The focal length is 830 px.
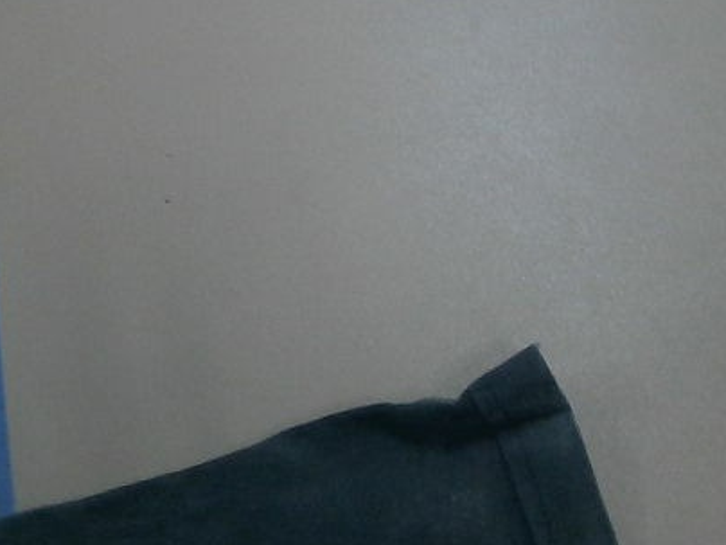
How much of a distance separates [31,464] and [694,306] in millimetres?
218

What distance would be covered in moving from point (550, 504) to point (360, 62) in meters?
0.185

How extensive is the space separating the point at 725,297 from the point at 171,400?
0.593 feet

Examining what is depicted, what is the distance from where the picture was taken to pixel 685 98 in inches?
11.73

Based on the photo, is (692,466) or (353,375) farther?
(353,375)

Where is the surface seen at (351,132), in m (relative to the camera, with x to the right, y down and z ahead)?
(-0.004, -0.054, 0.315)

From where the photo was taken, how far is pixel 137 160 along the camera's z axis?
1.068 feet

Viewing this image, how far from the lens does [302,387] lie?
27.1cm

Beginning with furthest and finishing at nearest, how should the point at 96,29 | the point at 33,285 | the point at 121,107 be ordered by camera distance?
the point at 96,29
the point at 121,107
the point at 33,285

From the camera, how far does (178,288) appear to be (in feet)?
0.971

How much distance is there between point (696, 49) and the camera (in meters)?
0.307

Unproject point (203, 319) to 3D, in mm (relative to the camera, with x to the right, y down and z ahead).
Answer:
(-55, 16, 288)

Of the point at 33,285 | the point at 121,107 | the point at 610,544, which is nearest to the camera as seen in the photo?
the point at 610,544

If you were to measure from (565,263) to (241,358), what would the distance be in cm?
11.2

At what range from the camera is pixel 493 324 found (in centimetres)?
27.1

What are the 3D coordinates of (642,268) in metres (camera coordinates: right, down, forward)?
(0.091, -0.001, 0.271)

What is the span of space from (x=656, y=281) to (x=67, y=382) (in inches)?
7.83

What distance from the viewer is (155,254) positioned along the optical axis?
304mm

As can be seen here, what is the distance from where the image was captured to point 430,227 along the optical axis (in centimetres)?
29.1

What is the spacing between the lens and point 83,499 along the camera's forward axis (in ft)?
0.854

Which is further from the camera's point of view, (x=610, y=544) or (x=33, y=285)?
(x=33, y=285)

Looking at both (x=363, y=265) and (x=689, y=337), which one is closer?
(x=689, y=337)

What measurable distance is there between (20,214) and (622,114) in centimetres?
23.1
